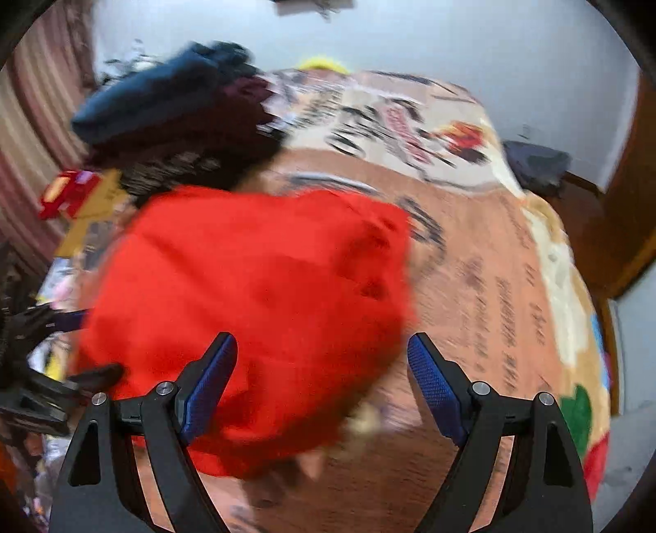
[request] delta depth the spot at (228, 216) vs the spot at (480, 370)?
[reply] 7.7 cm
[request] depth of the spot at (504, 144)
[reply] 94.2 cm
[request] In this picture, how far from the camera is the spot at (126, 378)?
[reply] 12.4 cm
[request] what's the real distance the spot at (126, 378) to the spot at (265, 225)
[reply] 15.6 cm
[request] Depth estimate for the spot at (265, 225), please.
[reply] 18.9 cm
